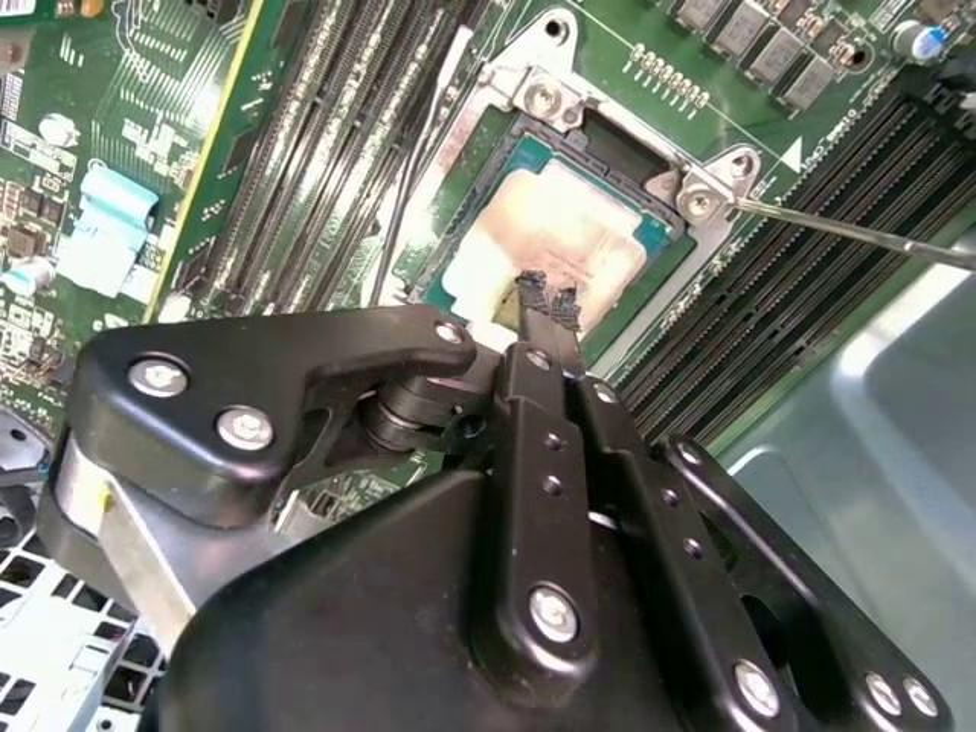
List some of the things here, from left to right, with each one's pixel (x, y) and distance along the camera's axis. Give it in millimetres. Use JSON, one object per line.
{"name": "blue capacitor", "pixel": [25, 278], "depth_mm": 164}
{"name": "green circuit board", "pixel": [267, 141], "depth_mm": 147}
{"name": "black memory slot", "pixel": [410, 35], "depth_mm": 134}
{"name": "metal lever", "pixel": [464, 35], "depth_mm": 134}
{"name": "computer processor", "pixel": [548, 209], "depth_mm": 150}
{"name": "black memory slot", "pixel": [905, 168], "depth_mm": 147}
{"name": "blue capacitor", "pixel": [917, 41], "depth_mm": 127}

